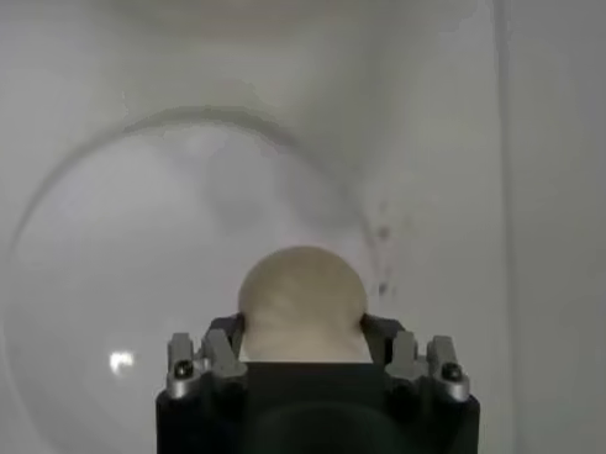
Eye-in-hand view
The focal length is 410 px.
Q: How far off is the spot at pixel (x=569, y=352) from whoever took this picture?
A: 404mm
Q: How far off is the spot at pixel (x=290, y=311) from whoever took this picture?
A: 222mm
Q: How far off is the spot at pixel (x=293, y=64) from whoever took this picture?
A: 366mm
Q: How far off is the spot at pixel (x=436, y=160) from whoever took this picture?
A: 394mm
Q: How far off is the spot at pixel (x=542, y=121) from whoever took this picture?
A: 425mm
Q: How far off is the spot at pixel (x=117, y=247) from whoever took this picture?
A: 315mm
